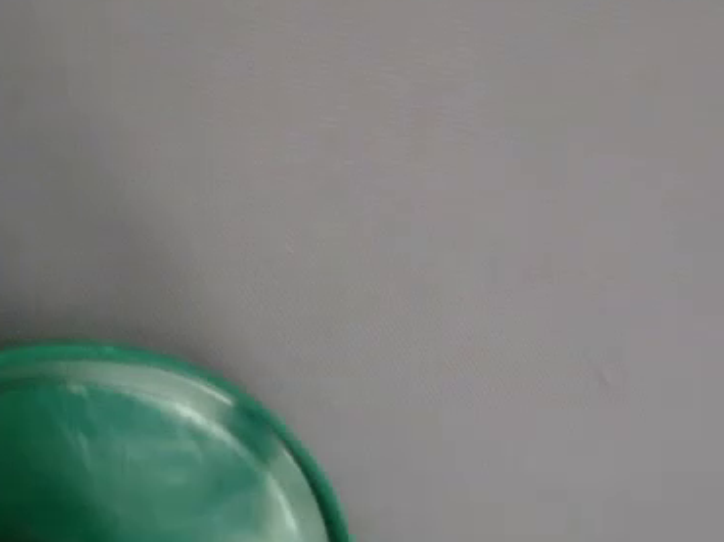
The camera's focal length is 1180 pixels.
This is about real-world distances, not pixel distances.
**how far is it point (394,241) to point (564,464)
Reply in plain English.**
I get 2 inches.

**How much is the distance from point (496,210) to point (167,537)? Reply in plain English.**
~3 inches

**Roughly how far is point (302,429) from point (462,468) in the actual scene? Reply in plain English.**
Roughly 1 inch in a straight line.

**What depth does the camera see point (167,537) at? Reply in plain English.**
Roughly 7 inches from the viewpoint.

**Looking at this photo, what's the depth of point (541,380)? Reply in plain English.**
8 inches from the camera.

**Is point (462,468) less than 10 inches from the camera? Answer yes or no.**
yes

